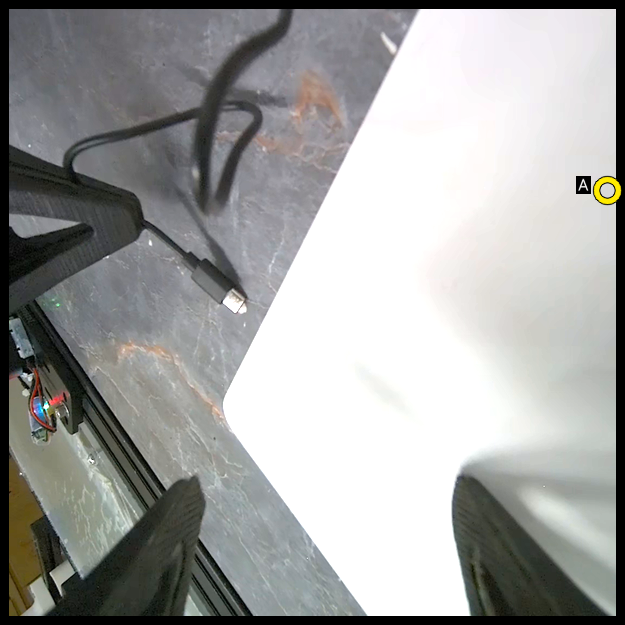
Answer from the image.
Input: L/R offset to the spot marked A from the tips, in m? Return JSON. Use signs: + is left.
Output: {"left_m": -0.047}
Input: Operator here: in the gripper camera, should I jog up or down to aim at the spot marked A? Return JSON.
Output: {"estimate": "up"}
